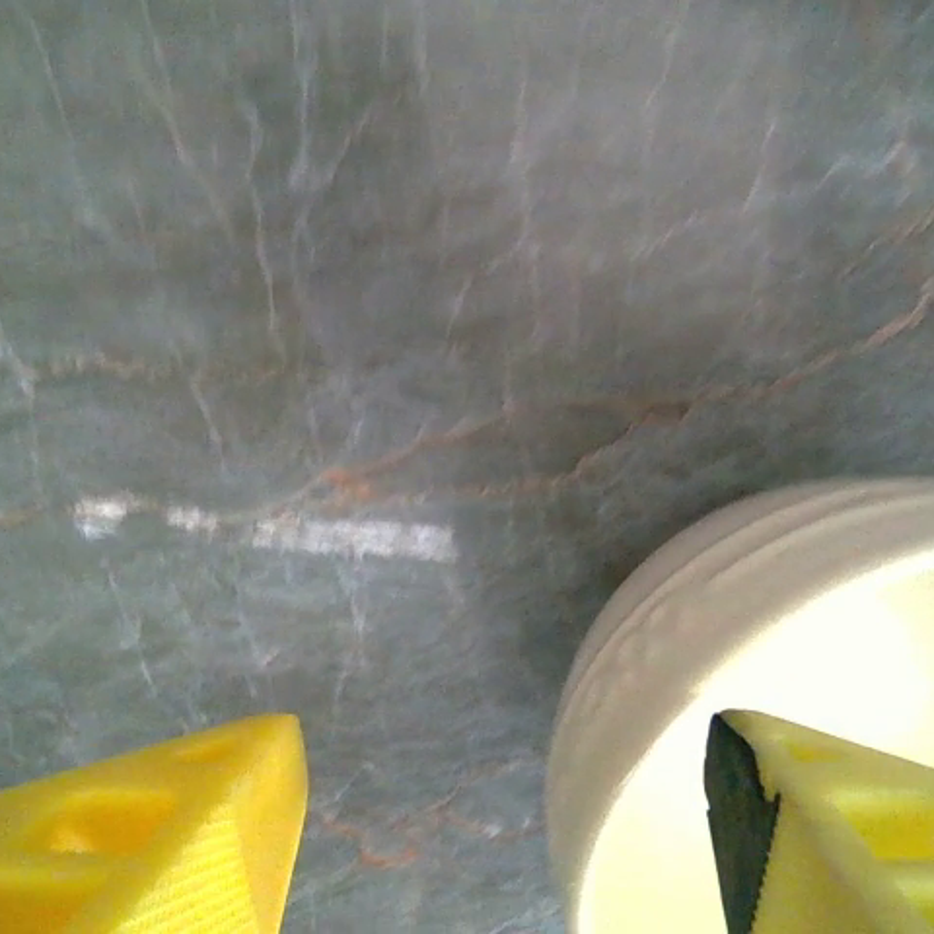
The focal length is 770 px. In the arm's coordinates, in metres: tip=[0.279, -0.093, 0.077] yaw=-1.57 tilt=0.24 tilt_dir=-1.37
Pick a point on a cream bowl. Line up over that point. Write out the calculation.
Cream bowl: pixel (853, 623)
Going straight down, the gripper lands at: (425, 517)
Error right in the image ~ 0.092 m
Error up in the image ~ -0.032 m
Image right, in the arm's axes = (cos(yaw), sin(yaw)) = (cos(-1.57), sin(-1.57)) = (0.001, -1.000)
Image up, in the arm's axes = (-sin(yaw), cos(yaw)) = (1.000, 0.001)
Move = error right * image right + error up * image up = 0.092 * (0.001, -1.000) + (-0.032) * (1.000, 0.001) = (-0.032, -0.092) m
Target = tip + move = (0.279, -0.093) + (-0.032, -0.092) = (0.247, -0.185) m
Length of the move = sqrt((-0.032)**2 + (-0.092)**2) = 0.097 m
Lined up already (within 0.02 m)? 0.097 >= 0.02, so no
